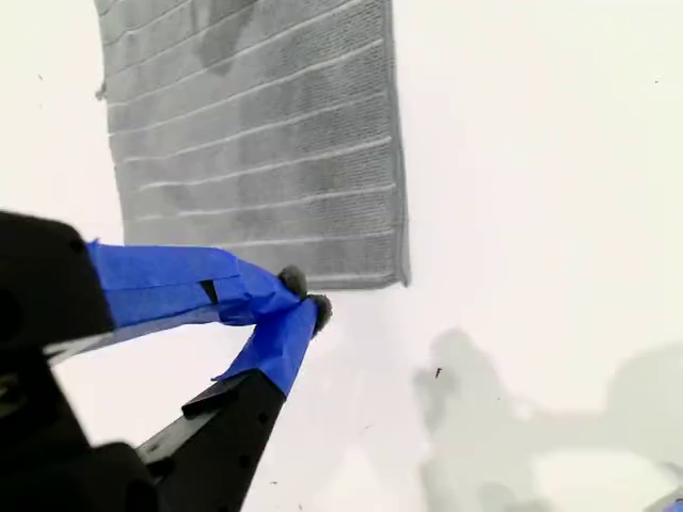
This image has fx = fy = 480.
| depth of pixel x=66, y=157 | 54 centimetres |
| pixel x=29, y=128 → pixel x=396, y=360 length | 56 centimetres |
| pixel x=536, y=171 distance from viewpoint | 22 centimetres |
| pixel x=281, y=138 range from camera | 33 centimetres |
| pixel x=16, y=22 depth value | 59 centimetres |
| farther of pixel x=29, y=128 and pixel x=219, y=216 | Pixel x=29, y=128 |
| estimated depth of pixel x=396, y=360 | 28 centimetres |
